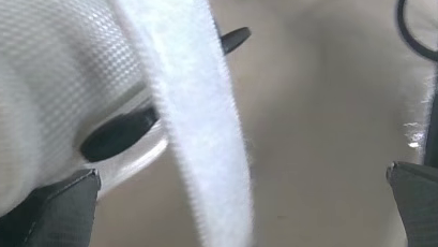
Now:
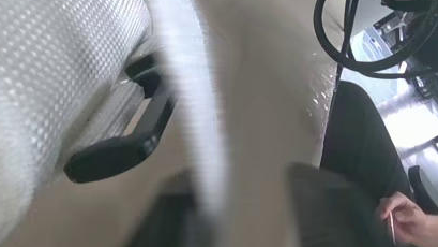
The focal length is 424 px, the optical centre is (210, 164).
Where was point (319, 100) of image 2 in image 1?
[415, 103]
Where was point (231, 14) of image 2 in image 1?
[307, 26]
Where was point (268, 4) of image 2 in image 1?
[348, 12]
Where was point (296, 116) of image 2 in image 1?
[387, 121]
